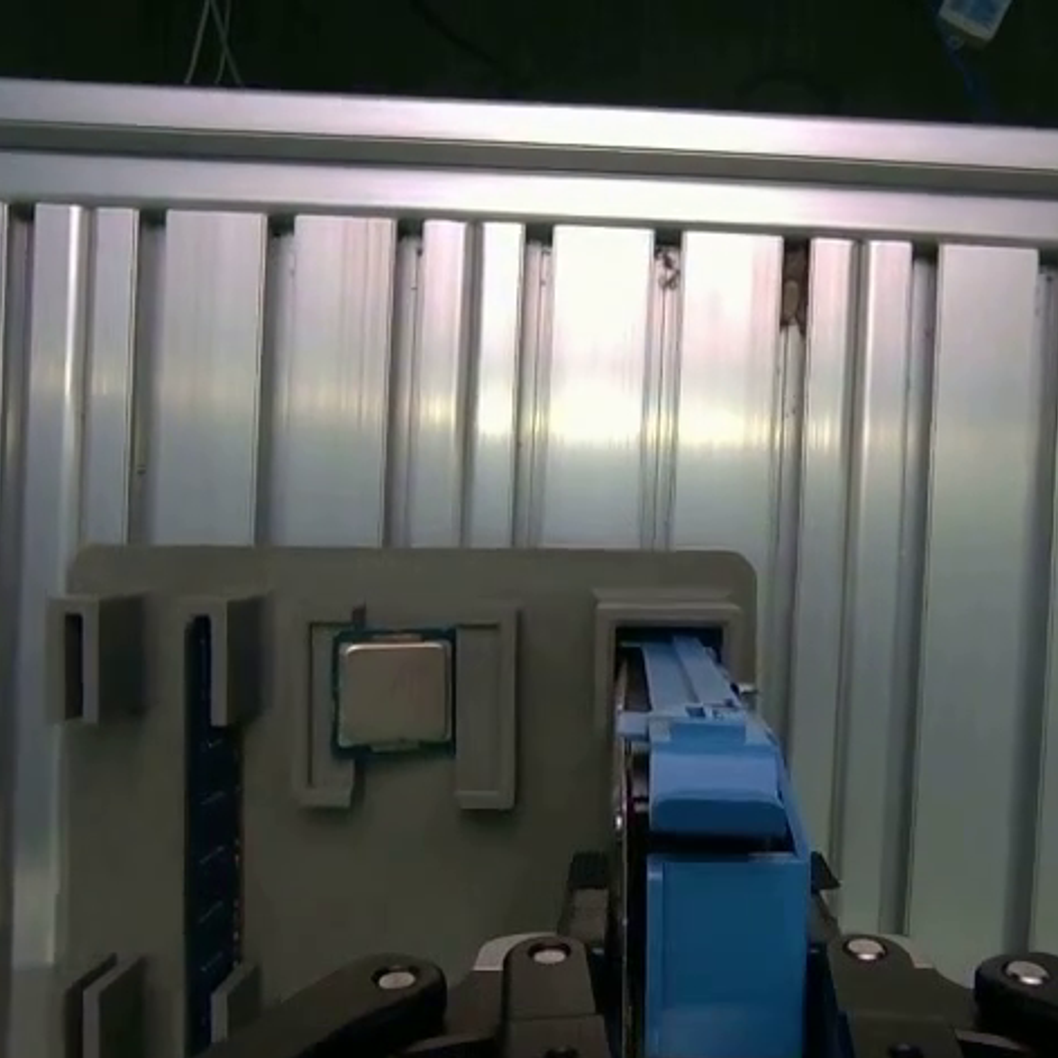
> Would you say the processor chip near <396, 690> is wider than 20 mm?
yes
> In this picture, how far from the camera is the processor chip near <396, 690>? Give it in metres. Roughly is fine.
about 0.26 m
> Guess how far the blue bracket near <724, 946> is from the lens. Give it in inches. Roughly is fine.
about 5 in
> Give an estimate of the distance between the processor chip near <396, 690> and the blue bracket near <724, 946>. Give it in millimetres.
about 164 mm
